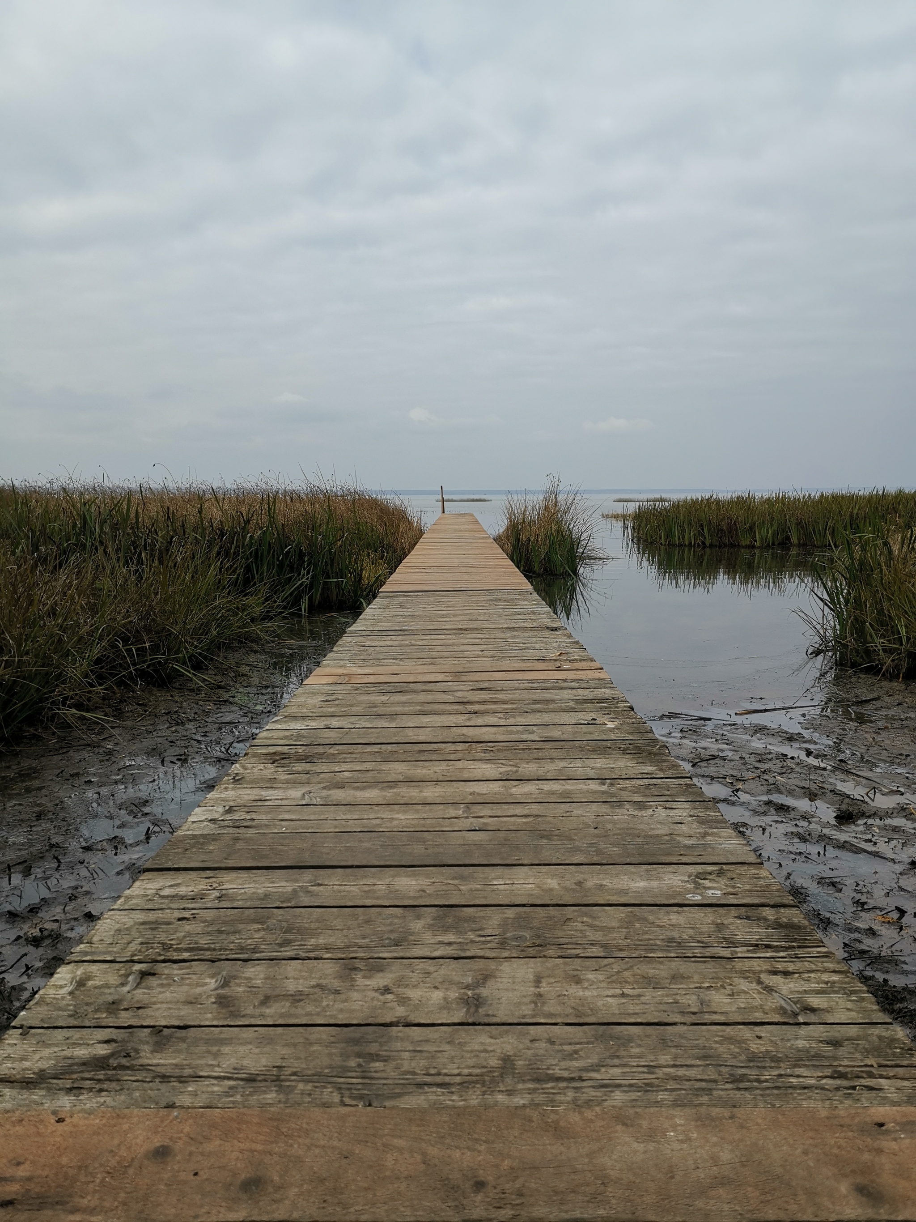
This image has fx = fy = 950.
Input: please estimate depth for the weathered wooden plank at (450,992)
Use m.
Output: 1.33
Input: Depth estimate for the surface at (680,980), please. Use m.
Output: 1.34
Input: i need the depth for the surface at (294,959)
Use m.
Output: 1.36
Input: Tell me the distance from the viewpoint to the surface at (606,955). Use m.
Output: 1.37
Input: Find the real distance, not the image one, between the weathered wooden plank at (450,992) and the surface at (606,955). Use m.
Output: 0.23
